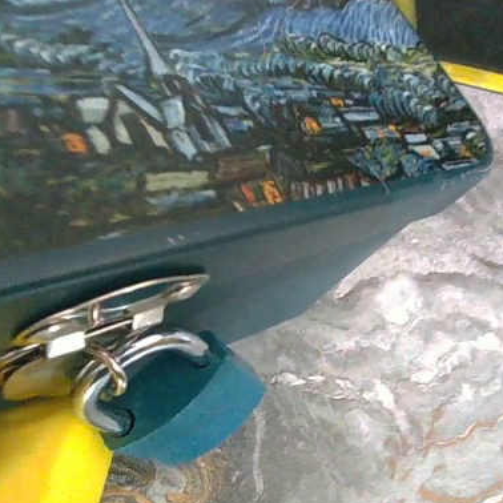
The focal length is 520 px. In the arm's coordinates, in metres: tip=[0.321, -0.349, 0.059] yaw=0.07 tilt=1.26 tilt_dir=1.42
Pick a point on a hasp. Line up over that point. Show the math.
Hasp: at (108, 310)
Where the gripper would land: (212, 475)
Error right in the image ≈ -0.042 m
Error up in the image ≈ -0.004 m
Image right, in the arm's axes = (cos(yaw), sin(yaw)) = (cos(0.07), sin(0.07)) = (0.998, 0.070)
Image up, in the arm's axes = (-sin(yaw), cos(yaw)) = (-0.070, 0.998)
Move = error right × image right + error up × image up = -0.042 × (0.998, 0.070) + (-0.004) × (-0.070, 0.998) = (-0.042, -0.007) m
New position = tip + move = (0.321, -0.349) + (-0.042, -0.007) = (0.279, -0.356) m
Distance to move = √((-0.042)² + (-0.007)²) = 0.043 m
Already lined up (within 0.02 m)? 0.043 ≥ 0.02, so no
